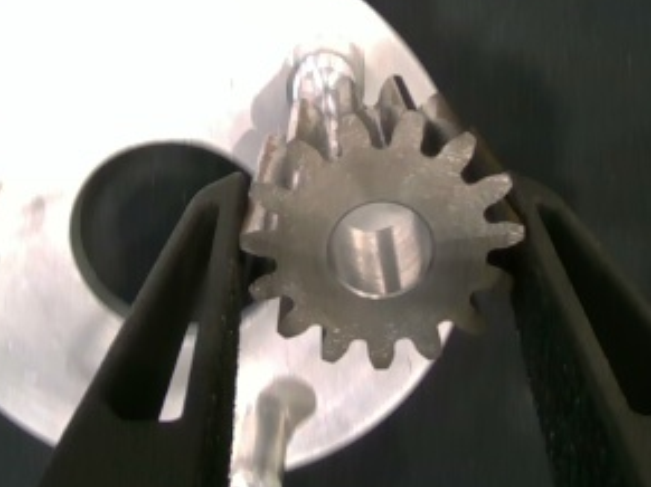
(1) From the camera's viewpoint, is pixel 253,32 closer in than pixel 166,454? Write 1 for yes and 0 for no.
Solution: 0
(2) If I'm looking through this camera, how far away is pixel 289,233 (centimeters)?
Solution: 10.3 centimeters, roughly.
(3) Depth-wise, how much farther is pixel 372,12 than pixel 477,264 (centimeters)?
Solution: Estimated 4.3 centimeters.
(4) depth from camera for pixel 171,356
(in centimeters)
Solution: 9.1 centimeters or so.
